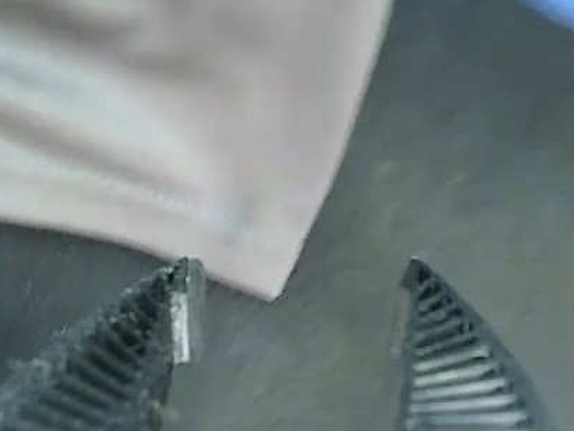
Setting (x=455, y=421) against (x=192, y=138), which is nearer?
(x=455, y=421)

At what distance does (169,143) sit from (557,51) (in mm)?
113

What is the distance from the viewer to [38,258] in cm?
19.7

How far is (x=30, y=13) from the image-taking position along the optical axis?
0.560ft

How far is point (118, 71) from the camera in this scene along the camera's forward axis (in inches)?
7.05

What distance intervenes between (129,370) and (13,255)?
113 mm

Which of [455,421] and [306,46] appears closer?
[455,421]

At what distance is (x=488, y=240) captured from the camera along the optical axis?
0.209 m

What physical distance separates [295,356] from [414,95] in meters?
0.093

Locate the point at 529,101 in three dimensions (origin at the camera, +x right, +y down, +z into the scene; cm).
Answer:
(6.9, -3.3, 19.2)

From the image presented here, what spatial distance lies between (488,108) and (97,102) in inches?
4.46

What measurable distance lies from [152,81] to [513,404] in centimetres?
12.9

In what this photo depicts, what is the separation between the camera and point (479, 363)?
10.1cm

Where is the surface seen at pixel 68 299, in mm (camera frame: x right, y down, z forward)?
(-70, 27, 203)

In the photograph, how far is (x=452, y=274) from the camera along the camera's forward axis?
21.2 centimetres

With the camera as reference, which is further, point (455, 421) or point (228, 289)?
point (228, 289)

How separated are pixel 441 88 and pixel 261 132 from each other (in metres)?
0.053

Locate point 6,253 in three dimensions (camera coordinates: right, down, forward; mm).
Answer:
(-87, 12, 195)

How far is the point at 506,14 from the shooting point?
7.14 inches

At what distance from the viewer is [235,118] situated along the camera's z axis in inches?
7.40

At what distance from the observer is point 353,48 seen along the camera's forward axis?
0.182 m
